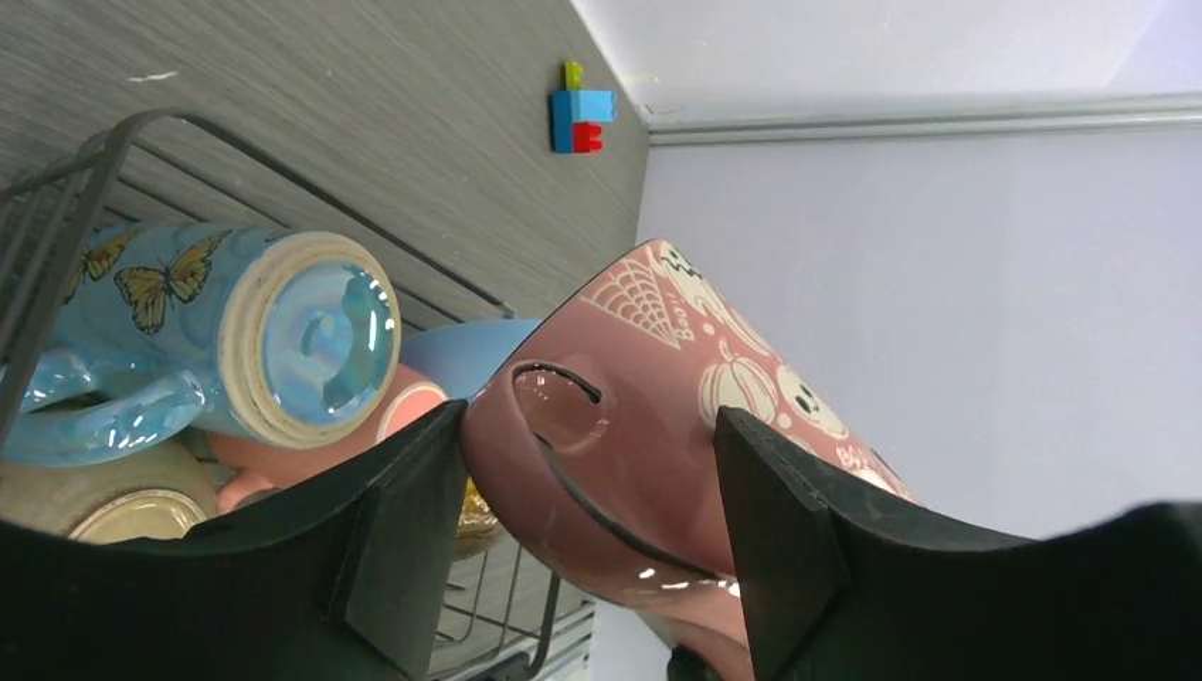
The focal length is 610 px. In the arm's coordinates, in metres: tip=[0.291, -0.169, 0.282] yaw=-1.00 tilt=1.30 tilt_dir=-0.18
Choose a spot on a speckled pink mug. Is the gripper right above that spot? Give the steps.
Speckled pink mug: pixel (590, 417)
Going straight down, the gripper lands at: (587, 417)
Offset right in the picture ≈ -0.008 m
Offset up in the picture ≈ 0.002 m
Picture right, in the arm's axes = (cos(yaw), sin(yaw)) = (cos(-1.00), sin(-1.00)) = (0.540, -0.841)
Picture up, in the arm's axes = (-sin(yaw), cos(yaw)) = (0.841, 0.540)
Move = offset right · picture right + offset up · picture up = -0.008 · (0.540, -0.841) + 0.002 · (0.841, 0.540) = (-0.003, 0.008) m
Target = tip + move = (0.291, -0.169) + (-0.003, 0.008) = (0.288, -0.161) m
Length of the move = √((-0.003)² + 0.008²) = 0.009 m
Lined up (within 0.02 m)? 0.009 < 0.02, so yes
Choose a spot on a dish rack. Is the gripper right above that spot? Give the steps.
Dish rack: pixel (169, 169)
Going straight down, the gripper lands at: (587, 417)
Offset right in the picture ≈ 0.073 m (measured parallel to the ground, though from here the point appears left of the landing spot)
Offset up in the picture ≈ 0.091 m
Picture right, in the arm's axes = (cos(yaw), sin(yaw)) = (cos(-1.00), sin(-1.00)) = (0.540, -0.841)
Picture up, in the arm's axes = (-sin(yaw), cos(yaw)) = (0.841, 0.540)
Move = offset right · picture right + offset up · picture up = 0.073 · (0.540, -0.841) + 0.091 · (0.841, 0.540) = (0.116, -0.012) m
Target = tip + move = (0.291, -0.169) + (0.116, -0.012) = (0.407, -0.181) m
Length of the move = √(0.116² + (-0.012)²) = 0.117 m
Lined up (within 0.02 m)? 0.117 ≥ 0.02, so no
